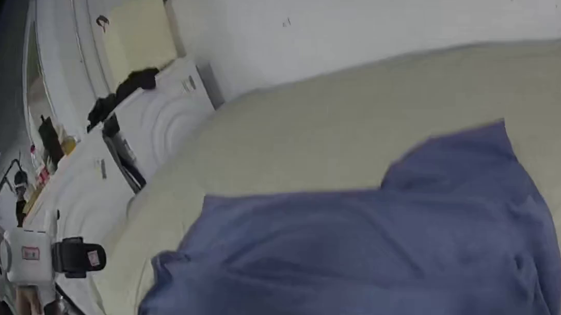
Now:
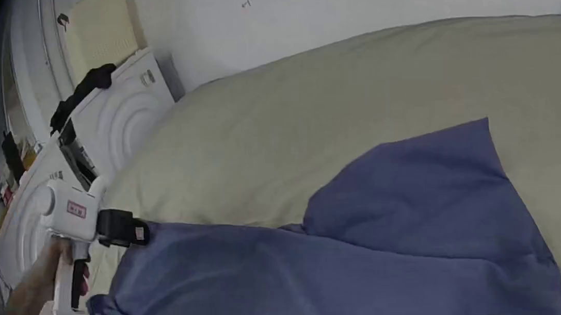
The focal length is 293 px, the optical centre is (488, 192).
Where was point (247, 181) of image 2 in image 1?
[319, 165]
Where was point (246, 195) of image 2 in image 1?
[321, 173]
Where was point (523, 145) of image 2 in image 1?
[529, 138]
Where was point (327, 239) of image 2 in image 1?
[399, 192]
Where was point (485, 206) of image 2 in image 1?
[503, 171]
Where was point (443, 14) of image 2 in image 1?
[464, 39]
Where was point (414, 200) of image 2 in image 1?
[457, 169]
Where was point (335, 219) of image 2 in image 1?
[403, 182]
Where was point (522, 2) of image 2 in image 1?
[532, 28]
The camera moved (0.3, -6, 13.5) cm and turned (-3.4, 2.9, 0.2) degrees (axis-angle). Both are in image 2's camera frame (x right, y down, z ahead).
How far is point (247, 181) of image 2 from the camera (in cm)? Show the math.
Match in image 1: (319, 165)
Lens distortion: too large to triangulate
Depth by eye ≈ 30.9 cm
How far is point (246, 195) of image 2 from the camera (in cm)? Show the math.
Match in image 1: (321, 173)
Lens distortion: too large to triangulate
Depth by eye ≈ 28.9 cm
